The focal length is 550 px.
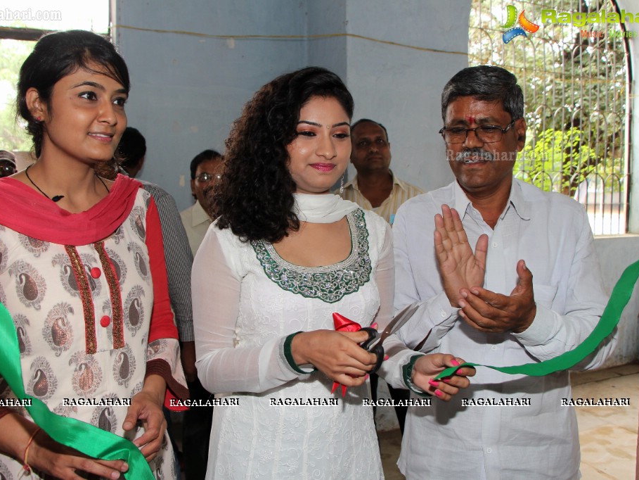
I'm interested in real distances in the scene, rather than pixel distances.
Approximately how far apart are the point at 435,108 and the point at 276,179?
3421 millimetres

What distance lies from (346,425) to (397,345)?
0.94ft

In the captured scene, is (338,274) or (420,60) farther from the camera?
(420,60)

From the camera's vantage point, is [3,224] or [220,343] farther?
[220,343]

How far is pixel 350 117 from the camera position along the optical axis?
5.79 feet

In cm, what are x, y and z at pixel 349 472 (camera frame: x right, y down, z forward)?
(9, 69, 163)

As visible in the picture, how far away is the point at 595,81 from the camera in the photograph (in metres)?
5.92

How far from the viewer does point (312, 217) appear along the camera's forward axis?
5.68 ft

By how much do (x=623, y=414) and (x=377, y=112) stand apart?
10.9 ft

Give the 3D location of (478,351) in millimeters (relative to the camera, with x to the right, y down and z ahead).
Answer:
(498, 349, 1739)

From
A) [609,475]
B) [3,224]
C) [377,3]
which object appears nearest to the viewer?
[3,224]

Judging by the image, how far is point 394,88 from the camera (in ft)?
15.0

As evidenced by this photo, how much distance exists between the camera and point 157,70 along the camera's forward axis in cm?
431

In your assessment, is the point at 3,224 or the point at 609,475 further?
the point at 609,475

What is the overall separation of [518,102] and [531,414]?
3.28 feet

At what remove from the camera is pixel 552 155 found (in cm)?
575

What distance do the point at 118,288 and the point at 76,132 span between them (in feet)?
1.36

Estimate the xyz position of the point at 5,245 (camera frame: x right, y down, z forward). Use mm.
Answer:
(-742, 13, 1293)

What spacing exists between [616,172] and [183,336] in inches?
214

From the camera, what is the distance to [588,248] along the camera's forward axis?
1.76 metres

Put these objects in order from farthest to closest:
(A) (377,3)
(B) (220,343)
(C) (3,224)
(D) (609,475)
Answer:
(A) (377,3)
(D) (609,475)
(B) (220,343)
(C) (3,224)

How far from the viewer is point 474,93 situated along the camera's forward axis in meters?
1.78

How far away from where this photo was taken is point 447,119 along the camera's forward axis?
1.84 metres
